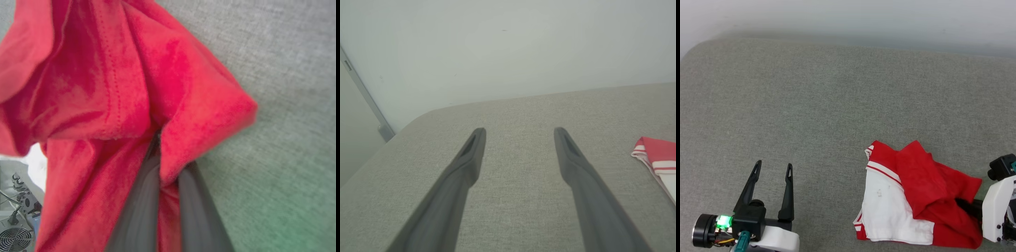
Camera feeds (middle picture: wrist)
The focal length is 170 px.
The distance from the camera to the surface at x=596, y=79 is 57.2 cm.
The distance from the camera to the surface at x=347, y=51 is 67.0 cm.
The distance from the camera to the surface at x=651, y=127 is 25.2 cm.
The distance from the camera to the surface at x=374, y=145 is 79.3 cm.
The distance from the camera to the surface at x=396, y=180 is 29.7 cm.
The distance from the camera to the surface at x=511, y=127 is 34.1 cm.
